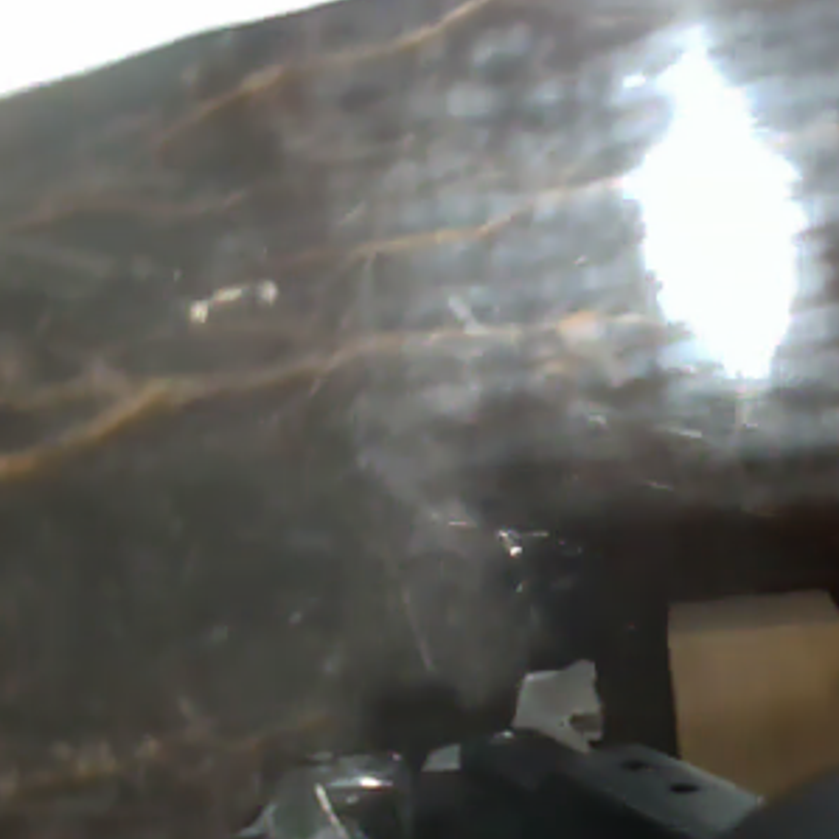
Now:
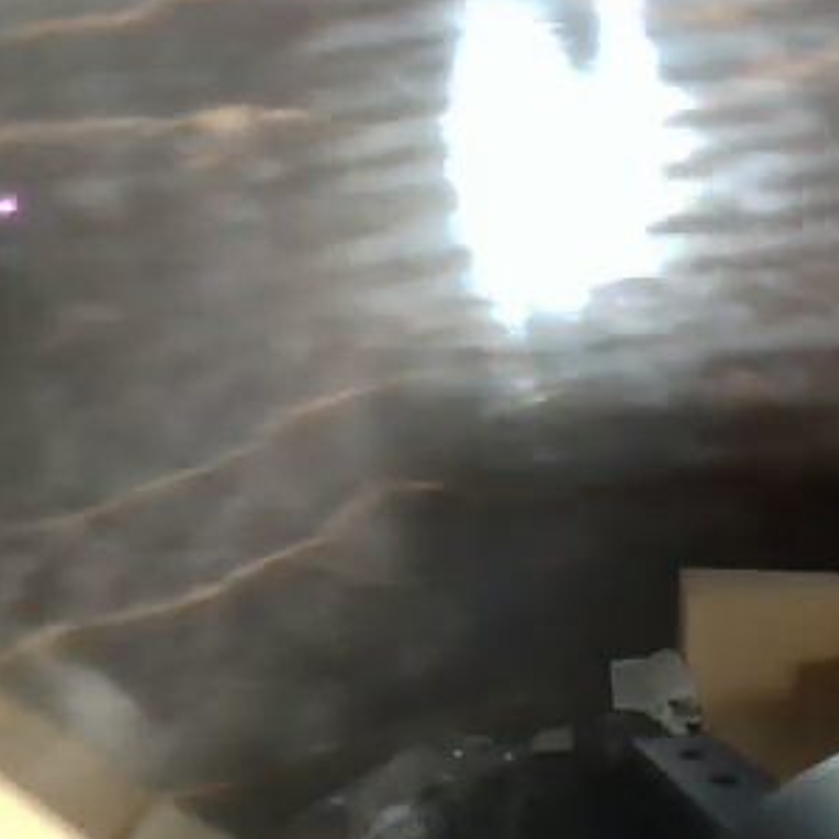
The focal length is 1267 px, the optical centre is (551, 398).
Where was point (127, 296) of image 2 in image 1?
[490, 499]
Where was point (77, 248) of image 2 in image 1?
[442, 452]
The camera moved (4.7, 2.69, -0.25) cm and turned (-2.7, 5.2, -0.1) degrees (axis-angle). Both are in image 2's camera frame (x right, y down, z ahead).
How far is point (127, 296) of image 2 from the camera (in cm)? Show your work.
Match in image 1: (490, 499)
Lens distortion: small
With the camera's turn undone = (490, 499) rotated by (2.7, -5.2, 0.1) degrees = (374, 439)
Parallax in x = 374 - 127 = 247 px
Pixels from centre = 374 - 551 = -177 px
Depth = (focal length * move right - pixels from centre * move ahead) / parallax = (1267 * 4.7 - (-177) * (-0.25)) / 247 = (5954.9 - 44.25) / 247 = 5910.65 / 247 = 23.9 cm
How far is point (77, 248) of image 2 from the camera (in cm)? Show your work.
Match in image 1: (442, 452)
Lens distortion: small
With the camera's turn undone = (442, 452) rotated by (2.7, -5.2, 0.1) degrees = (325, 392)
Parallax in x = 325 - 77 = 248 px
Pixels from centre = 325 - 551 = -226 px
Depth = (focal length * move right - pixels from centre * move ahead) / parallax = (1267 * 4.7 - (-226) * (-0.25)) / 248 = (5954.9 - 56.5) / 248 = 5898.4 / 248 = 23.8 cm
